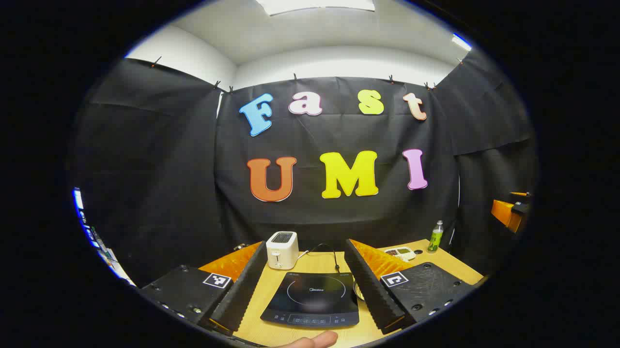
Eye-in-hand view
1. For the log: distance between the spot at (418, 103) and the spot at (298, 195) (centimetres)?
Roughly 119.8 cm.
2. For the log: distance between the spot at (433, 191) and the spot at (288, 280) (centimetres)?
Roughly 100.0 cm.
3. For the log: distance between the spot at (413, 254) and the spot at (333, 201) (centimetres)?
Roughly 57.8 cm.
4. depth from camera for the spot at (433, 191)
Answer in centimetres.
Looks like 76.8 cm.
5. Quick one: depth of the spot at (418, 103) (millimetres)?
Maybe 848 mm.
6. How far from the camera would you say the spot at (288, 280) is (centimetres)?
Roughly 45.0 cm.
